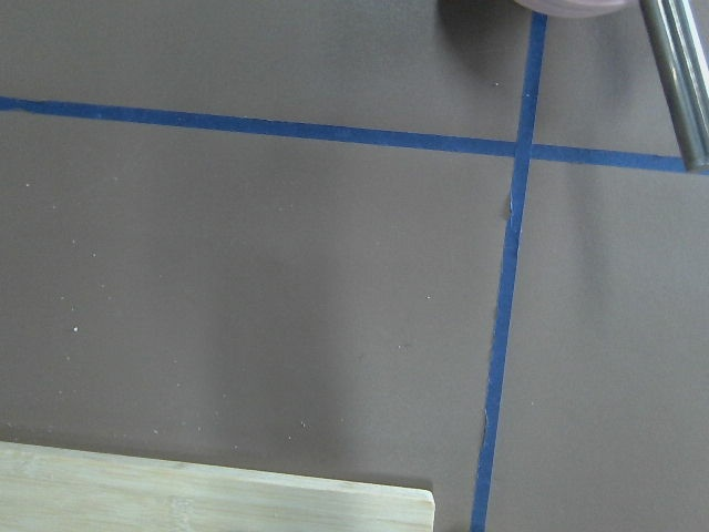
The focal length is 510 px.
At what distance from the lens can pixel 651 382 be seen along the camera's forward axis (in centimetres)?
34.9

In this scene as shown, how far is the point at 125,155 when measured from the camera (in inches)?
14.01

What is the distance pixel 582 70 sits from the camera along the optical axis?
33.9 centimetres

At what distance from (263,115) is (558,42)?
203mm

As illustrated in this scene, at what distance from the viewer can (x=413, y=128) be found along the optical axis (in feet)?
1.136

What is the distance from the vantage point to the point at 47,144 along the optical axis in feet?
1.174

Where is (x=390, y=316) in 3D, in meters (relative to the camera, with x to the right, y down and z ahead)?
(0.024, 0.036, 0.354)

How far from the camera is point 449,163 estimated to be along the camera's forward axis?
1.136ft

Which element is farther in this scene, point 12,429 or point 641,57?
point 12,429

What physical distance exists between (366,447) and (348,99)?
9.48 inches

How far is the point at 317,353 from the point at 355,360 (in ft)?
0.088

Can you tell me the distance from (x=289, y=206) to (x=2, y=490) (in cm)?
28.3

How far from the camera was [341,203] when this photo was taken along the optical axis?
351 millimetres

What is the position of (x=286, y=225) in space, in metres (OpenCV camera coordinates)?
(-0.048, -0.027, 0.354)

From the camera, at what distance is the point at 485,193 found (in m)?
0.346

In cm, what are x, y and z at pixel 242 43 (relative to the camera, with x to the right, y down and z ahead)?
(-7.7, -15.0, 34.8)

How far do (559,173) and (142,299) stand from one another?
0.986ft

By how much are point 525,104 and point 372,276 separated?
154 mm

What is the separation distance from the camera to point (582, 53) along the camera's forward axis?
33.9cm
